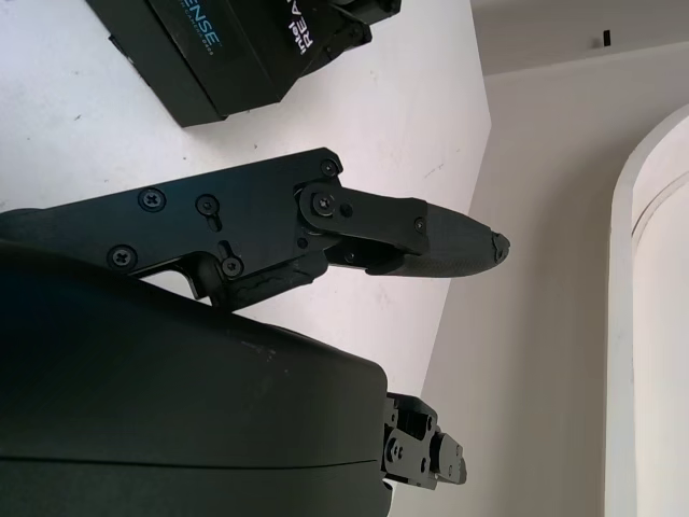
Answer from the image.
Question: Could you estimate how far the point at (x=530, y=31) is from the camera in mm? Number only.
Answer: 1833

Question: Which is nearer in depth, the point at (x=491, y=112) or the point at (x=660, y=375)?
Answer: point at (x=660, y=375)

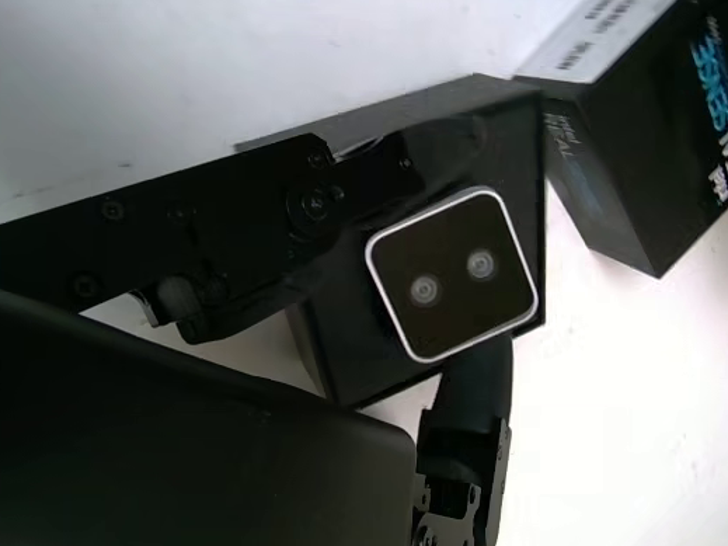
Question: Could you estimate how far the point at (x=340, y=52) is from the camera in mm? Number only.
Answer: 174

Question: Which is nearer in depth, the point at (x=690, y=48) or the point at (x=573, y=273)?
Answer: point at (x=690, y=48)

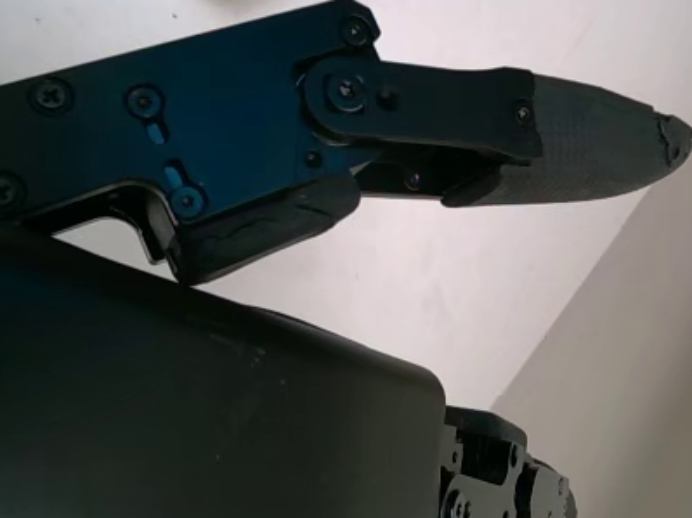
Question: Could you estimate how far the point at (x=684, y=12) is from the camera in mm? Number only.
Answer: 698

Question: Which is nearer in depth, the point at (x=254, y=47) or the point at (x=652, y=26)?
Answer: point at (x=254, y=47)

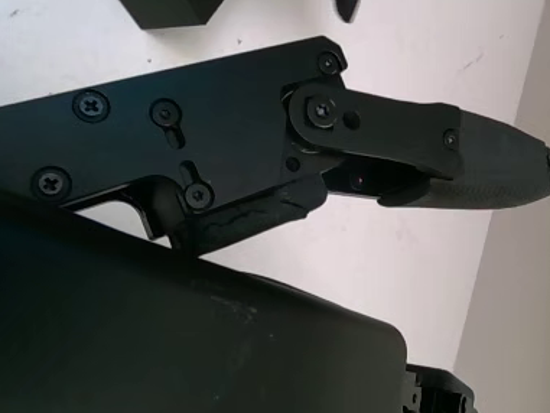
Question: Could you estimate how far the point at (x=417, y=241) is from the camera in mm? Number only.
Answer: 561

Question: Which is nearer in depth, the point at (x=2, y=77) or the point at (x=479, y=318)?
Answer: point at (x=2, y=77)

